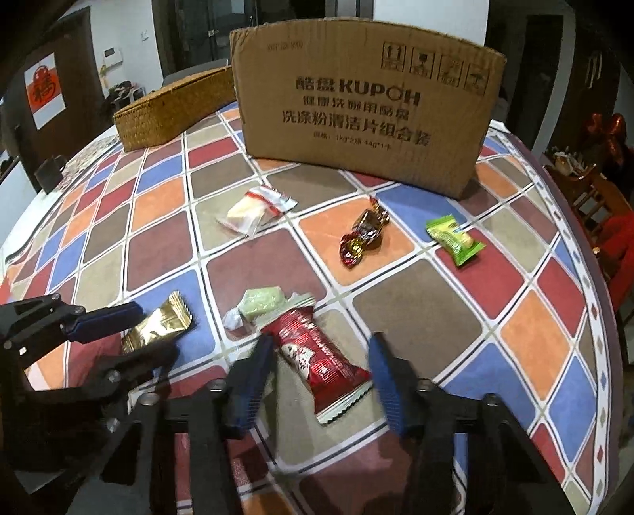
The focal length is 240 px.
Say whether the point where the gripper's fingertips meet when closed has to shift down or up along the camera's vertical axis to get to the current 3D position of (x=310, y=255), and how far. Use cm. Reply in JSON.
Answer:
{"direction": "up", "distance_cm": 4.8}

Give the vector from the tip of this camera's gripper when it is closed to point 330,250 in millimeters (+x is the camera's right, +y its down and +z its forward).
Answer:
(6, -52, 40)

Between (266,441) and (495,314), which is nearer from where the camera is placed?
(266,441)

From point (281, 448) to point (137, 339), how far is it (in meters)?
0.11

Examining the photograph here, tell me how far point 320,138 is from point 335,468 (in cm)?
24.8

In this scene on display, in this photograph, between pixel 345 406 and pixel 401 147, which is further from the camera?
pixel 401 147

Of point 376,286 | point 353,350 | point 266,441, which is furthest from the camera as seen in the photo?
point 376,286

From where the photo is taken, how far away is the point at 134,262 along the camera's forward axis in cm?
16.7

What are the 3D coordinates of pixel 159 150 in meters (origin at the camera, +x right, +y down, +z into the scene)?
(-0.268, -0.204, 0.304)

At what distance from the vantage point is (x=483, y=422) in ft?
0.18

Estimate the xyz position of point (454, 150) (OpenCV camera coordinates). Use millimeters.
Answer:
(113, -103, 165)

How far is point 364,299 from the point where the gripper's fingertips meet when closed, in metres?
0.04

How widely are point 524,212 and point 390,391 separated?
0.890 ft

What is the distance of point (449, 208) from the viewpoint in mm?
199

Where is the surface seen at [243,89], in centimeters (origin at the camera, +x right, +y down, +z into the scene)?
(-7.3, -17.3, 17.5)

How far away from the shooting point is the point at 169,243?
17.7cm

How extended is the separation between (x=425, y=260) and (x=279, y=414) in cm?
13.7

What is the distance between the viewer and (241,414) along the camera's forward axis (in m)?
0.06

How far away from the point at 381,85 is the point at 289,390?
217 mm

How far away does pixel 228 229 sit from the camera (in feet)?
0.60

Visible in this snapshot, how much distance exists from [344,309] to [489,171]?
0.952 feet

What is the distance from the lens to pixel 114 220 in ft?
0.67

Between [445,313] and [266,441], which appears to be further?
[445,313]

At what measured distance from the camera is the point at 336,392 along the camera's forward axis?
10.6cm

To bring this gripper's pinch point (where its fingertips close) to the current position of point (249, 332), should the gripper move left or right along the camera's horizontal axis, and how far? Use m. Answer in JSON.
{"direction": "left", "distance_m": 0.042}

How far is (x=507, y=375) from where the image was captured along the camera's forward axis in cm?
11.2

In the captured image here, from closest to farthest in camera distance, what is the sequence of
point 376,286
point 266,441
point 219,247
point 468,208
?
point 266,441
point 376,286
point 219,247
point 468,208
